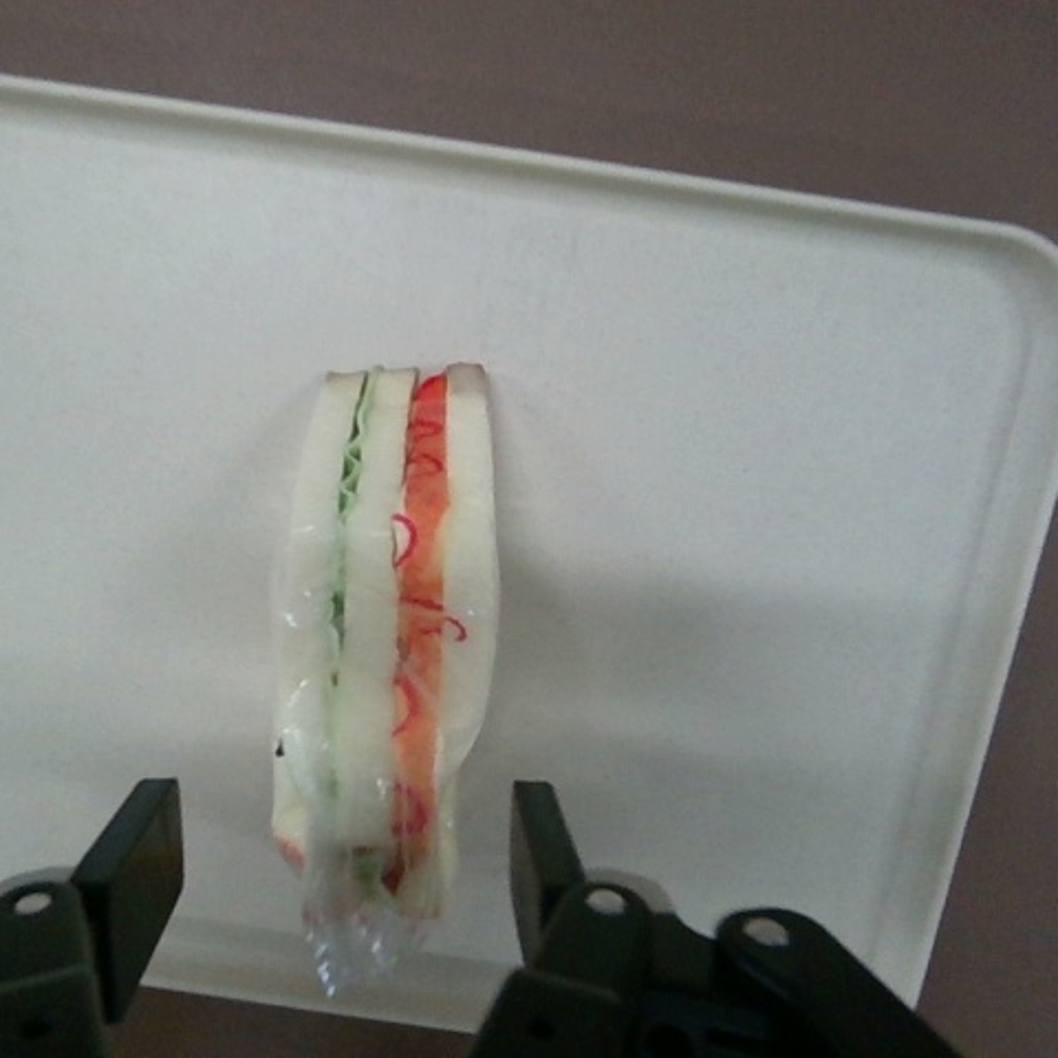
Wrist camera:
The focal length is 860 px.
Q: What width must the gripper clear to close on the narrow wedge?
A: 49mm
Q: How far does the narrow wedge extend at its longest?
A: 155mm
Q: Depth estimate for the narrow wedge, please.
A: 189mm
